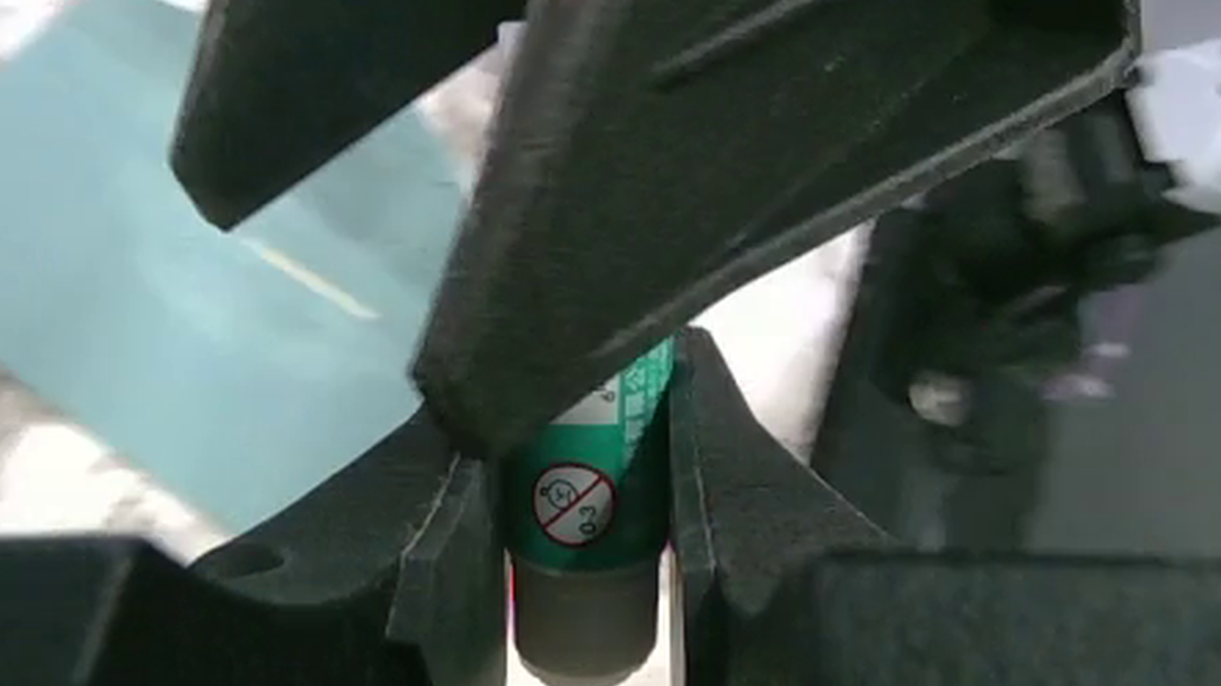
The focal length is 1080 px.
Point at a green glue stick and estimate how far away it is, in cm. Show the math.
Pixel: (585, 491)
Edges: (505, 514), (667, 517)
Apparent span = sqrt((667 - 505)^2 + (517 - 514)^2) = 162 px
Real span: about 1.3 cm
Distance = focal length * real span / apparent span = 1080 * 1.3 / 162 = 8.7 cm
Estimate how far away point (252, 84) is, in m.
0.151
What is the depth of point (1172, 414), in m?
0.632
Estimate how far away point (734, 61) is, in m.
0.099
